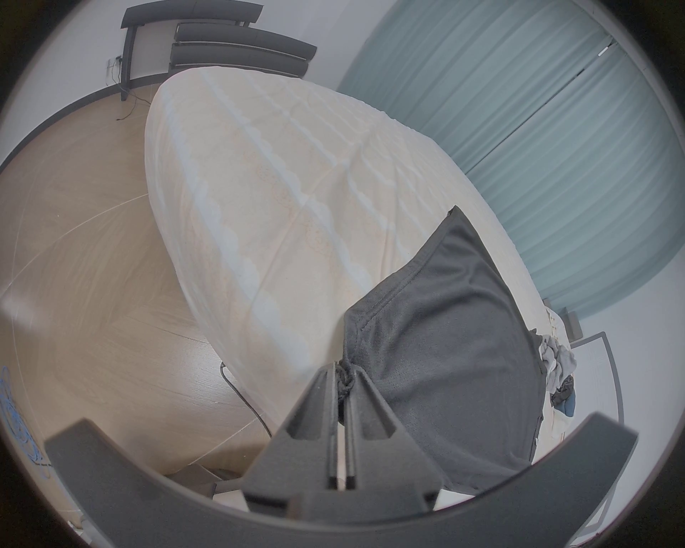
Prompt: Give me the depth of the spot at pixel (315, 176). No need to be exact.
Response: 17 cm

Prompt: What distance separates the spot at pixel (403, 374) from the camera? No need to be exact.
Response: 12 cm

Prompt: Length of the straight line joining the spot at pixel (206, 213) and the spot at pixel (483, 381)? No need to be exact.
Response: 32 cm

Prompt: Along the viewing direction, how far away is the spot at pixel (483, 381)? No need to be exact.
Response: 16 cm

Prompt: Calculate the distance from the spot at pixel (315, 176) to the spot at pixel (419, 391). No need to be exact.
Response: 21 cm

